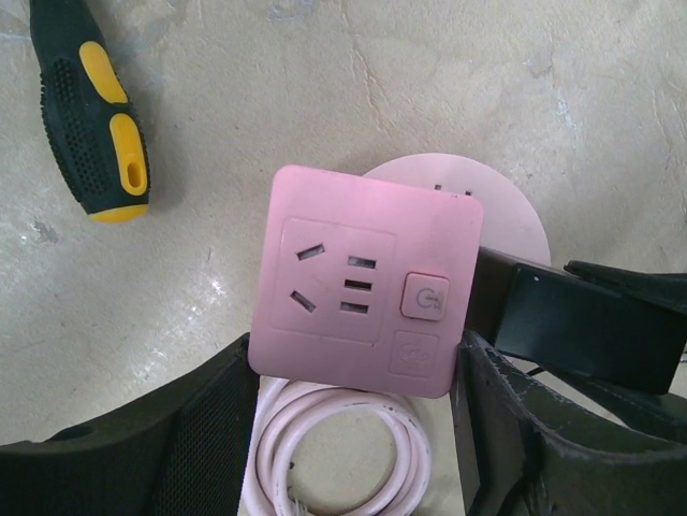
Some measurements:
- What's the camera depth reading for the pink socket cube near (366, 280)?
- 125 millimetres
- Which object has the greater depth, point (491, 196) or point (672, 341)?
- point (491, 196)
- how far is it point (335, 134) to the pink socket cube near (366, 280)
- 100 millimetres
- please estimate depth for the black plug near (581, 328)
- 141 millimetres
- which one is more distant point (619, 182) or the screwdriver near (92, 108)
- point (619, 182)
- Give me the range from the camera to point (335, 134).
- 204 millimetres
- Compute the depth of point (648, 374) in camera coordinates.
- 145 millimetres
